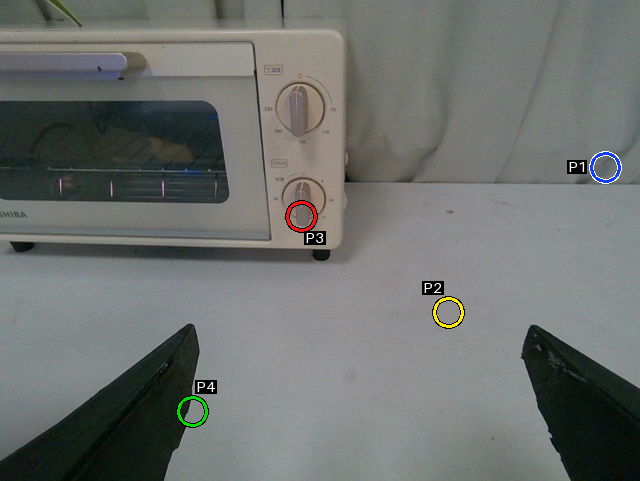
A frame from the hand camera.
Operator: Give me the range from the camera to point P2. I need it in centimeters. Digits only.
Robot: 33.4
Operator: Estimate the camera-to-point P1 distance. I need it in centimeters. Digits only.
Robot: 53.7
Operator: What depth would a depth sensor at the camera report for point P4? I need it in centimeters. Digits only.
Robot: 25.1
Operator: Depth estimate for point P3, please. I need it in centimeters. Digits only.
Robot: 32.2
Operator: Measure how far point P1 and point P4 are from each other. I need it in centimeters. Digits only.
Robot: 58.8
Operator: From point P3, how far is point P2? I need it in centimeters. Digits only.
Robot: 14.7
